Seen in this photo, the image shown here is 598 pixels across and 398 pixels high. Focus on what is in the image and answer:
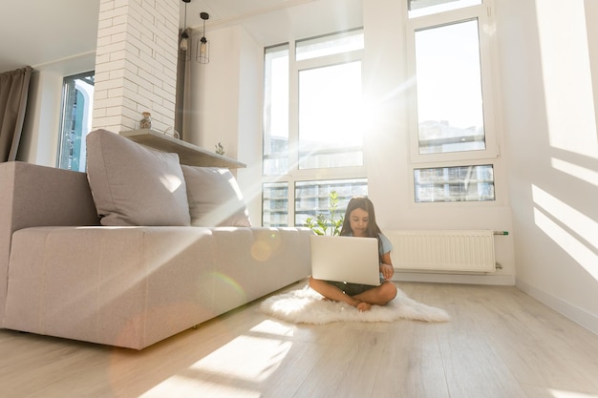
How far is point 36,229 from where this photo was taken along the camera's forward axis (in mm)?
1286

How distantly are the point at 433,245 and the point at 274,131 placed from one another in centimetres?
238

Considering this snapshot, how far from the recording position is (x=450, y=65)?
3.24 metres

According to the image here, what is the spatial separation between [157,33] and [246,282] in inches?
97.0

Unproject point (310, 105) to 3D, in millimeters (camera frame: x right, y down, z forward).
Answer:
(148, -1161, 3982)

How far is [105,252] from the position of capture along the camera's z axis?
1.16 m

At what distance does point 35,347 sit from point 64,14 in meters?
3.99

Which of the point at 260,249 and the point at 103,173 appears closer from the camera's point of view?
the point at 103,173

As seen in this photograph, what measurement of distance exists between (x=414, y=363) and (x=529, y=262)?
1864 millimetres

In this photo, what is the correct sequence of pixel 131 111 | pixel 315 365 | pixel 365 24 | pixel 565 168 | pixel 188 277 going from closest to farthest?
pixel 315 365 < pixel 188 277 < pixel 565 168 < pixel 131 111 < pixel 365 24

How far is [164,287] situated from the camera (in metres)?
1.21

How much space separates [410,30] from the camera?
3338mm

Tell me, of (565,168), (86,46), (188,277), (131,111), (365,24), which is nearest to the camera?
(188,277)

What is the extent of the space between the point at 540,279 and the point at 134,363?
2.44m

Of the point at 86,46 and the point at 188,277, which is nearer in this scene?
the point at 188,277

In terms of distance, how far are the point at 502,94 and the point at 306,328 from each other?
282cm

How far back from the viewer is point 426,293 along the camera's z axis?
243cm

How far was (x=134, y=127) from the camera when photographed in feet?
8.82

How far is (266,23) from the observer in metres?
3.86

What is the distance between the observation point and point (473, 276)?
9.45ft

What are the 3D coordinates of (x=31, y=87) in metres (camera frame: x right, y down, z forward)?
(-3.98, -1.66, 4.77)

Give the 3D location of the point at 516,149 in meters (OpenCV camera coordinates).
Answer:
(1.76, -0.40, 2.61)

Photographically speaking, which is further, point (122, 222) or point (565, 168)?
point (565, 168)
